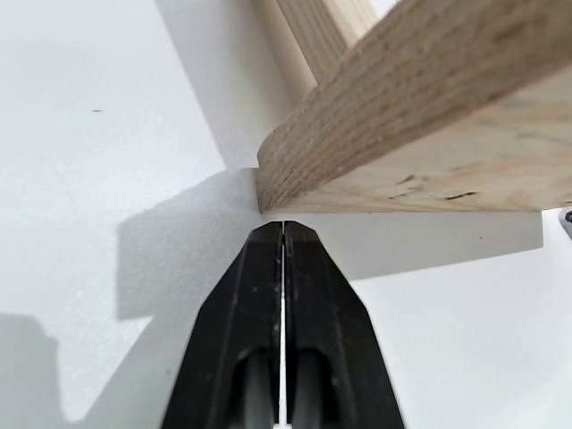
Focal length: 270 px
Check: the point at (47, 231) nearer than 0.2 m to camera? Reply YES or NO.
YES
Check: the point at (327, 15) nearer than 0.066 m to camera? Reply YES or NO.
NO
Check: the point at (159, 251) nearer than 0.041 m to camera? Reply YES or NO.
NO
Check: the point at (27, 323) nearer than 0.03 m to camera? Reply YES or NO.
NO
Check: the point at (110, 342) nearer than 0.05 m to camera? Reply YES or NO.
NO
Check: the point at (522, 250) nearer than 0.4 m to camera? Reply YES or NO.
YES
